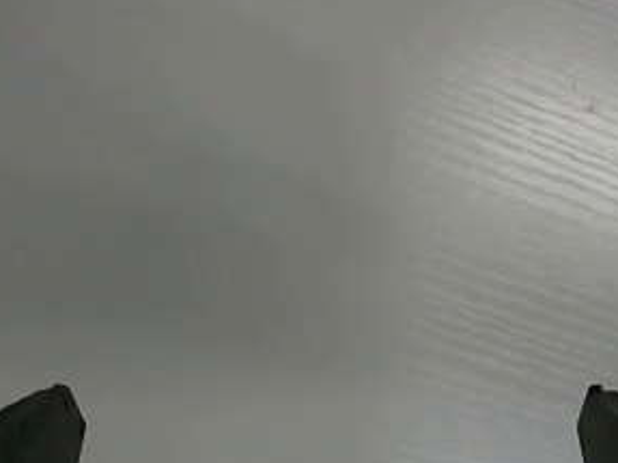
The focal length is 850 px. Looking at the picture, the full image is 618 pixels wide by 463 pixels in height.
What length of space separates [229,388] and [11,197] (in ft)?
0.282

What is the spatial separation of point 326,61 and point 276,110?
0.020 m

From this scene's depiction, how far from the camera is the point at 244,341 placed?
0.261 meters

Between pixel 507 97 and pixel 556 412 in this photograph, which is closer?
pixel 507 97

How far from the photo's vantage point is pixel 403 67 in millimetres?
245

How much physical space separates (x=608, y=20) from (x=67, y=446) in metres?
0.187

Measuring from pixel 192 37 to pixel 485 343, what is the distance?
12.6 centimetres

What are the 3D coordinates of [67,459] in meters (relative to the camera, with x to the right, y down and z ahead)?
(-0.042, 0.040, 0.146)

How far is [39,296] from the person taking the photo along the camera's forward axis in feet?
0.849

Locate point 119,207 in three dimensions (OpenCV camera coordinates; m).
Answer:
(-0.055, -0.007, 0.253)

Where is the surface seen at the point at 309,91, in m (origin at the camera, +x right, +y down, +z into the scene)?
(0.000, -0.040, 0.246)

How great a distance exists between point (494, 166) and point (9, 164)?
5.55 inches

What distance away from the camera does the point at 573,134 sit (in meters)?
0.248

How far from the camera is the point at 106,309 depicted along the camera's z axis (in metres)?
0.259

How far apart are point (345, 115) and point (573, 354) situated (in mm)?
104

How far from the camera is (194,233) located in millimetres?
255

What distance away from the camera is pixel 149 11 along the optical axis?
0.242 m

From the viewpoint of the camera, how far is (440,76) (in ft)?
0.804

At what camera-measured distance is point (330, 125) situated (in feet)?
0.814
